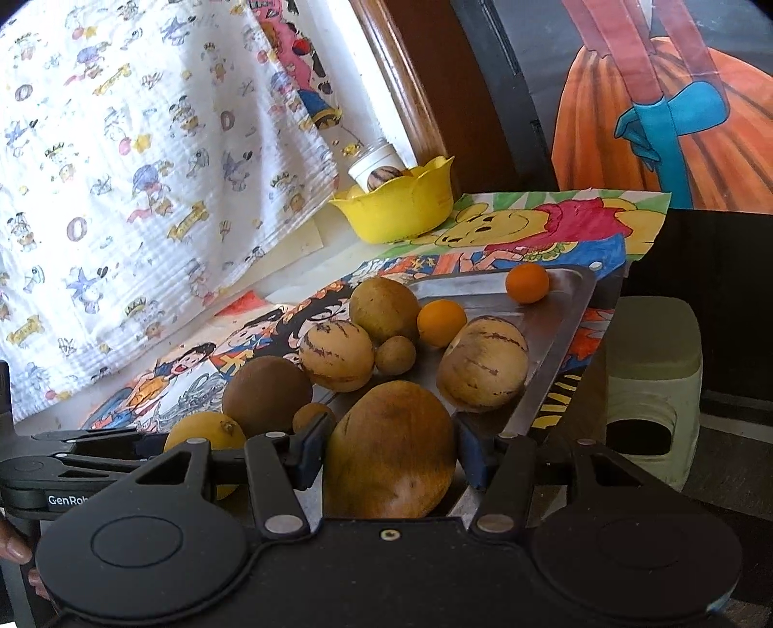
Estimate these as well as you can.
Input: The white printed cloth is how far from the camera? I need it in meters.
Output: 0.394 m
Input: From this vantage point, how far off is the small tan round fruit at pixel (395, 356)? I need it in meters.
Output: 0.239 m
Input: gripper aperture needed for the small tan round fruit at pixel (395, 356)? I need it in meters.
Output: 0.029 m
